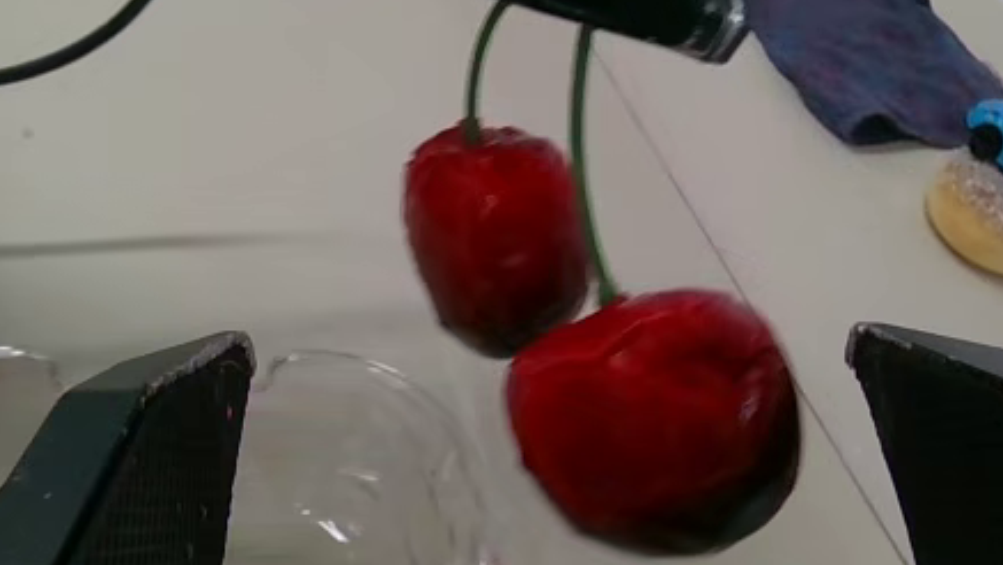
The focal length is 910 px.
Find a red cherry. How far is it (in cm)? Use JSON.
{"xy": [655, 426], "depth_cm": 8.2}
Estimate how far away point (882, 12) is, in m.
0.59
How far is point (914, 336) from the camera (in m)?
0.09
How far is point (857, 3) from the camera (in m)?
0.59
